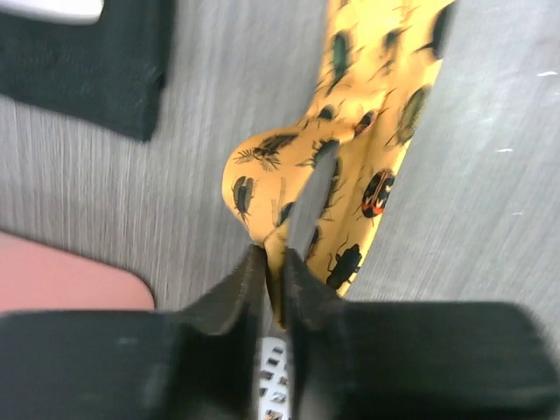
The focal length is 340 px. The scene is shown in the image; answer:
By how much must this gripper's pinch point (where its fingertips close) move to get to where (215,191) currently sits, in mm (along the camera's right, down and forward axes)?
(-36, -31, 57)

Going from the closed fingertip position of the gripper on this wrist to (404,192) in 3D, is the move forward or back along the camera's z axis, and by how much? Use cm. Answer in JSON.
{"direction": "forward", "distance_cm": 2.8}

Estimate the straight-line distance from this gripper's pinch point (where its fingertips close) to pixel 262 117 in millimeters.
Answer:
78

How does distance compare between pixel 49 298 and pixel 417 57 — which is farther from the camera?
pixel 49 298

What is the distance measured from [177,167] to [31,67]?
10.4 cm

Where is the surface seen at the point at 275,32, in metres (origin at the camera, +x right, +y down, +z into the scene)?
(-0.003, -0.089, 0.169)

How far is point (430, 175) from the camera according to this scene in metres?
0.171

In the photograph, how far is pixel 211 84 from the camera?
18.6 centimetres

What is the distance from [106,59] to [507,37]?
19.6 cm

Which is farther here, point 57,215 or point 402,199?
point 57,215

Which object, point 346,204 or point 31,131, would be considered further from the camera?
point 31,131

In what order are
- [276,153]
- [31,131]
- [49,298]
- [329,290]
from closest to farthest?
[329,290], [276,153], [49,298], [31,131]

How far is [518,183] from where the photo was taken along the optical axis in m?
0.162

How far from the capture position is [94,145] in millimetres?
220

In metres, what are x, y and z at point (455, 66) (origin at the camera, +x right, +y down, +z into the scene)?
(0.079, -0.066, 0.154)

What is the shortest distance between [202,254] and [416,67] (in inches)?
6.34

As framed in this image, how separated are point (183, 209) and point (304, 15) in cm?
12.9

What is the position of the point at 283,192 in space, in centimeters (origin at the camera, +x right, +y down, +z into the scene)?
(0.1, -0.6, 11.8)

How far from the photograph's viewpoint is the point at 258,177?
128 mm

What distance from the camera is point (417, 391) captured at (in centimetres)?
2.9

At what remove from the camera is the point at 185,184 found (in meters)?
0.210

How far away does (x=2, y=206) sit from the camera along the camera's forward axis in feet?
0.852

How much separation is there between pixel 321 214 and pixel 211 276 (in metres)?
0.089

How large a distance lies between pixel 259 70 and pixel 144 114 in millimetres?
66

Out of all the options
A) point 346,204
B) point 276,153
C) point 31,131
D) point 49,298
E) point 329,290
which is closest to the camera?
point 329,290

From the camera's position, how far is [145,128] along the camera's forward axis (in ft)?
0.618

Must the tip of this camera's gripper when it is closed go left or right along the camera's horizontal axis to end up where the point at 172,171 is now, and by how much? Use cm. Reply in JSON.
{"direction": "left", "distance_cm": 6.3}
